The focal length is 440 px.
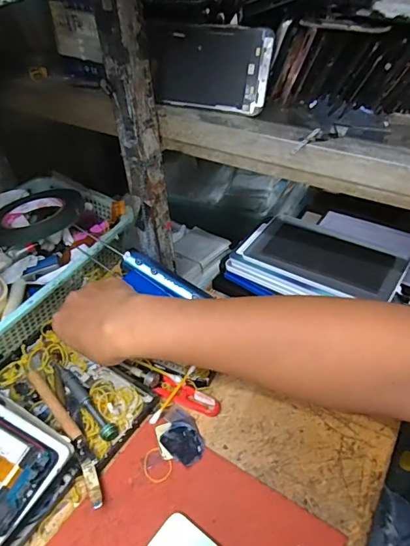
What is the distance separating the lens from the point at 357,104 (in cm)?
38.8

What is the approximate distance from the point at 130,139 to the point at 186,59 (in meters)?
0.091

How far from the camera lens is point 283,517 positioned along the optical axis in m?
0.360

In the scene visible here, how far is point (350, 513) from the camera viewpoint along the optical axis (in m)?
0.362

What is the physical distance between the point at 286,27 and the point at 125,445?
0.405m

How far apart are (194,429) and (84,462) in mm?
105

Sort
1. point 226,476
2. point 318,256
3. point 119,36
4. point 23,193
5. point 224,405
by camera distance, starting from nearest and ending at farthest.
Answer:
point 119,36 < point 226,476 < point 224,405 < point 318,256 < point 23,193

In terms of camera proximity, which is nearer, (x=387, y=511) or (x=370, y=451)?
(x=370, y=451)

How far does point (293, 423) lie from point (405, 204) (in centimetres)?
22.6

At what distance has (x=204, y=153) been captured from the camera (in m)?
0.423

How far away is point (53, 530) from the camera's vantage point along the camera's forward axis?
368 millimetres

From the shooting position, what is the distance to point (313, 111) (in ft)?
1.316

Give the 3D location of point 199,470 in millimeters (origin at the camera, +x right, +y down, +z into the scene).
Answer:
(-5, 178, 392)

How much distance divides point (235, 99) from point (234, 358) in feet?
0.774

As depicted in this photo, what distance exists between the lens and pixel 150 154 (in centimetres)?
42.7

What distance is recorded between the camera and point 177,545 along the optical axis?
34.4 cm

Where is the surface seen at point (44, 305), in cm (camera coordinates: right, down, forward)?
(-18.6, 3.8, 50.5)

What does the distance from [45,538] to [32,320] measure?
0.223 meters

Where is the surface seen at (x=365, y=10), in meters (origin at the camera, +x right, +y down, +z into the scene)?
(0.125, -0.205, 0.339)

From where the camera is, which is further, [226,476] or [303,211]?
[303,211]

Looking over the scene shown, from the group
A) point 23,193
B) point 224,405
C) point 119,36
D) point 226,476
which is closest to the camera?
point 119,36

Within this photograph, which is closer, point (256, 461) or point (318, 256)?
point (256, 461)

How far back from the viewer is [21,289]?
1.683 feet
